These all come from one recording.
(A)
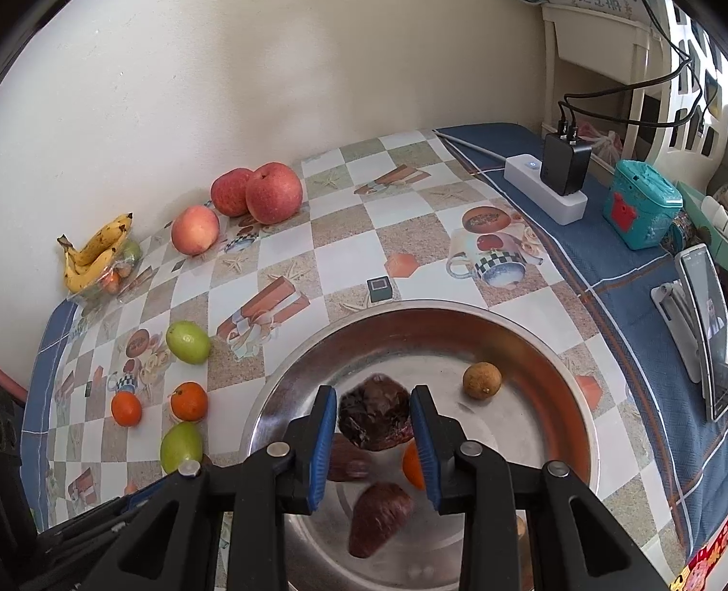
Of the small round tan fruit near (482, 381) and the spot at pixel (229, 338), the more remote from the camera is the spot at pixel (229, 338).
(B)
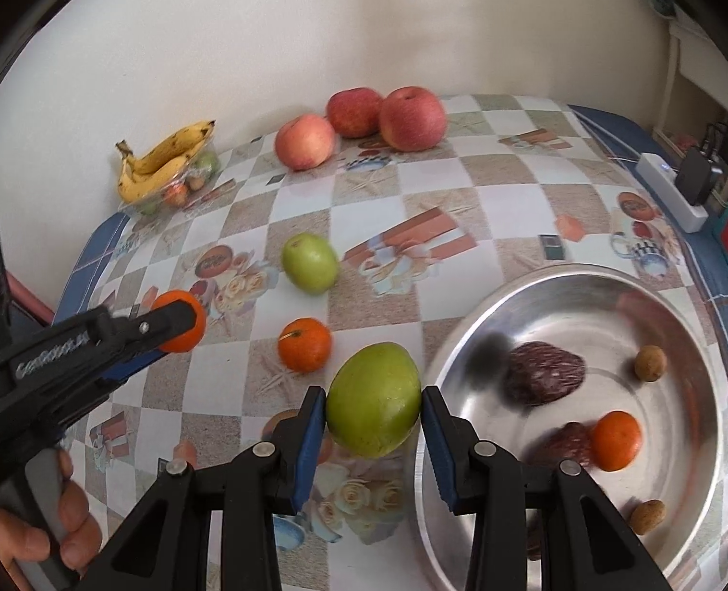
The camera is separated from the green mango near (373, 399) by 4 inches.
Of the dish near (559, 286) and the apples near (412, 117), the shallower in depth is the dish.
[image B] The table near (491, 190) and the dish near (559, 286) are 5 inches apart.
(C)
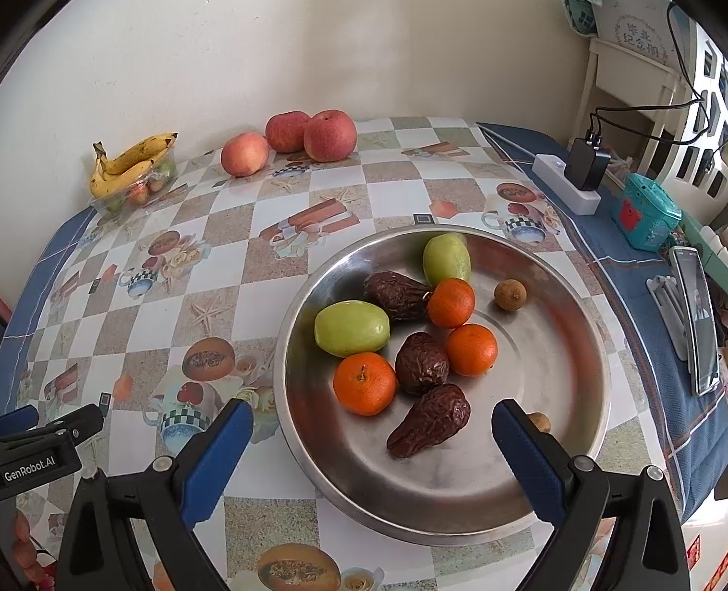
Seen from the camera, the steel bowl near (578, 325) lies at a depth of 7 inches.
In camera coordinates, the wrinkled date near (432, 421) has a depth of 6 inches.
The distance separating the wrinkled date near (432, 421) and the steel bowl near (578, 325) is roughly 6 inches.
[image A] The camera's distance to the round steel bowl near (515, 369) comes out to 7 inches.
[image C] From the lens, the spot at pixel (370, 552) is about 5 inches away.
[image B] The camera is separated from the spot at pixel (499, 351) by 7 inches.
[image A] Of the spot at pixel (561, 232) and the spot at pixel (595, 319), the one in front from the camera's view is the spot at pixel (595, 319).
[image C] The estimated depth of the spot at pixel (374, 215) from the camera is 12 inches.
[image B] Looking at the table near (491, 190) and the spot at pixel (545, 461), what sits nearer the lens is the spot at pixel (545, 461).
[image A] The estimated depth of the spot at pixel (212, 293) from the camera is 12 inches.
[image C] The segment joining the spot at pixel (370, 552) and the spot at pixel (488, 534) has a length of 3 inches.
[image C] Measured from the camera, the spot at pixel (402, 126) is 18 inches away.
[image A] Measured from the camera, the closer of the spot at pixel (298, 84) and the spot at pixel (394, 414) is the spot at pixel (394, 414).
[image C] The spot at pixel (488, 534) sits 4 inches from the camera.
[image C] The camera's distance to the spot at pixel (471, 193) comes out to 12 inches.
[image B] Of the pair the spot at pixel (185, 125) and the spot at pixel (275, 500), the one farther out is the spot at pixel (185, 125).
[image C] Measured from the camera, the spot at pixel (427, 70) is 16 inches away.
